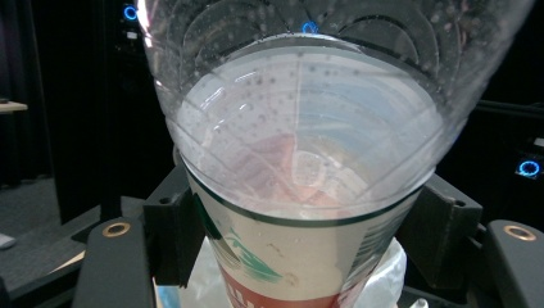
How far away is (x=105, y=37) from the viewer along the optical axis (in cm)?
130.0

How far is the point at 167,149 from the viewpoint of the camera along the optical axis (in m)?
1.533

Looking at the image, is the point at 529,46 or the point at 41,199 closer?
the point at 529,46

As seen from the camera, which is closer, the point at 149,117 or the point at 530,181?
the point at 530,181

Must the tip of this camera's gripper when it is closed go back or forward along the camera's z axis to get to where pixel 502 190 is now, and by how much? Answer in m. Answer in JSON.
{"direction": "forward", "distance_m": 1.064}

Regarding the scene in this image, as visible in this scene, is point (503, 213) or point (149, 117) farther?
point (149, 117)

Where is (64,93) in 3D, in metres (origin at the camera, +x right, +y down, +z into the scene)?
(-0.967, -0.286, 1.288)

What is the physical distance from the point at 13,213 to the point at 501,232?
7.536 ft

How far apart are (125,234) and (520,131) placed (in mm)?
1468

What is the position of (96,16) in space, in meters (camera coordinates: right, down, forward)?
(-0.811, -0.639, 1.277)

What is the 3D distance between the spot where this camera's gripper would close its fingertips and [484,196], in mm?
1431

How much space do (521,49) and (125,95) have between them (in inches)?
68.24

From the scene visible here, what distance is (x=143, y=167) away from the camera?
5.106 ft

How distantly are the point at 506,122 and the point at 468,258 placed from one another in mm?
1375

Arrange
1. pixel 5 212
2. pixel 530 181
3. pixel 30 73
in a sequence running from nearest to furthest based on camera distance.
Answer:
pixel 530 181 → pixel 5 212 → pixel 30 73

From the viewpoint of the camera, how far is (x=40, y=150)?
2.090m

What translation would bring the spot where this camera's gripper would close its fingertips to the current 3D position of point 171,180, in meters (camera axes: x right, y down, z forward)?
(-0.039, 0.000, -0.032)

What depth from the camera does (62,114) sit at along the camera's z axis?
130.5 cm

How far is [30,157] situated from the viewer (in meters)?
2.044

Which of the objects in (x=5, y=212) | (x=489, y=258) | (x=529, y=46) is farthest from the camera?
(x=5, y=212)

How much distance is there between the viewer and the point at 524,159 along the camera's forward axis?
1.125 m

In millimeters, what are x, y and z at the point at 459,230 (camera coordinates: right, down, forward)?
(50, 20, 73)

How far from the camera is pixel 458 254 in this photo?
0.248ft

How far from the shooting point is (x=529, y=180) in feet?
3.741

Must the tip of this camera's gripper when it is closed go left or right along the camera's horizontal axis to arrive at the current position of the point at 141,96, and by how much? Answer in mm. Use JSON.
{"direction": "left", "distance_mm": 684}

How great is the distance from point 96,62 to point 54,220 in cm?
99.7

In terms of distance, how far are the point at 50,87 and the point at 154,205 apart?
1.551 meters
